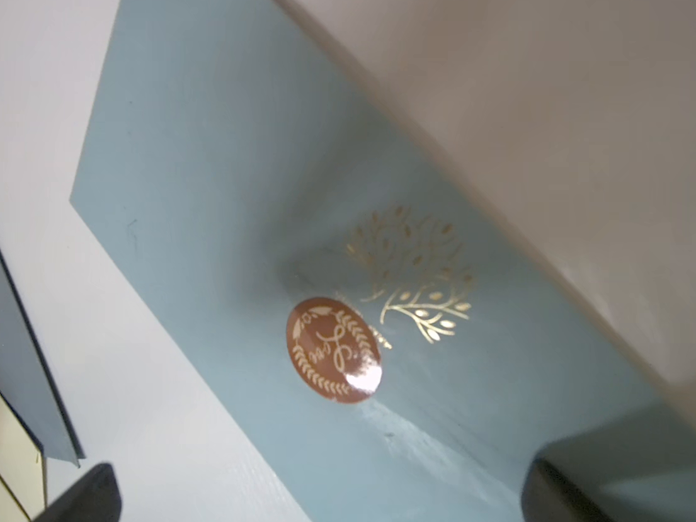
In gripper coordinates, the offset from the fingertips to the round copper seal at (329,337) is 0.3 cm right, 1.4 cm up and 3.4 cm forward.
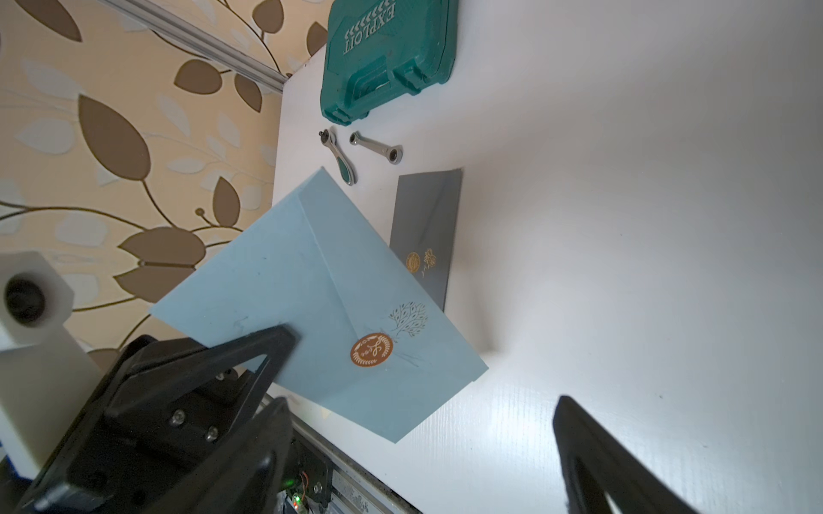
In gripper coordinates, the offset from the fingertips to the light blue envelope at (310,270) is 6.3 cm left, 0.6 cm up and 8.0 cm forward.
